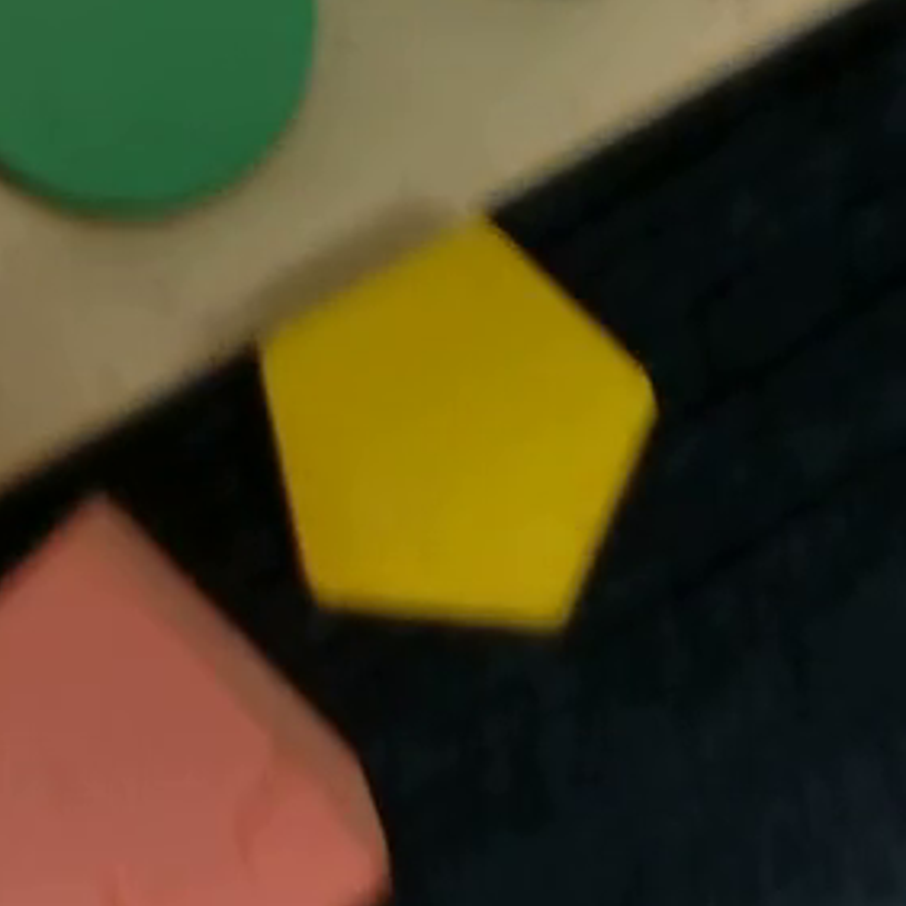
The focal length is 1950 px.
[request] how wide is the yellow block near (461,422), more than 2 centimetres? Write 1 for yes and 0 for no.
[reply] 1
[request] From the camera, how far is the yellow block near (461,422) in centimeters?
[reply] 17.3 centimetres
